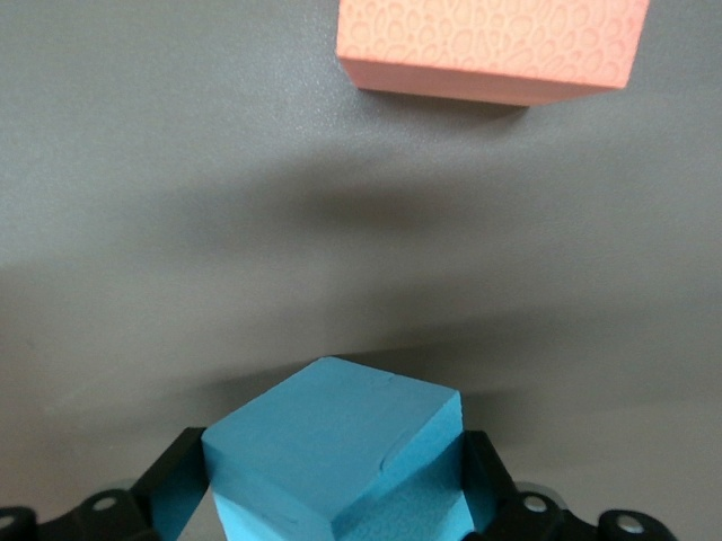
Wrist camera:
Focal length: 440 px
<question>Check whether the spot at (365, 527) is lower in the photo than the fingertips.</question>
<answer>yes</answer>
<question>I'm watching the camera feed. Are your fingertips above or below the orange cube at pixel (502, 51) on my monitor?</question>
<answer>below</answer>
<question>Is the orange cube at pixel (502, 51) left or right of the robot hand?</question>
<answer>right</answer>
